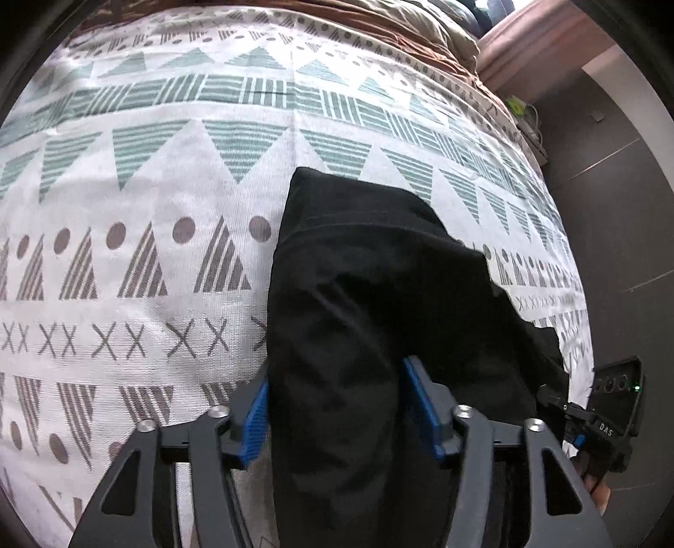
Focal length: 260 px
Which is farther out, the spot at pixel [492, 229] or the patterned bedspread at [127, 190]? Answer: The spot at pixel [492, 229].
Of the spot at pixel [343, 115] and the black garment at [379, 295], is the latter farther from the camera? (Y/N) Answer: N.
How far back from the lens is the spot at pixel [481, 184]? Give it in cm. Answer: 29.8 cm.
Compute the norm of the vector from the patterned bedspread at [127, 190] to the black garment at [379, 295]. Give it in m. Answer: 0.160 m.
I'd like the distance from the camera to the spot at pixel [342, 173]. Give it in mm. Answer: 187 mm.
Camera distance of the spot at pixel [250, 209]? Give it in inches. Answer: 5.7 in.
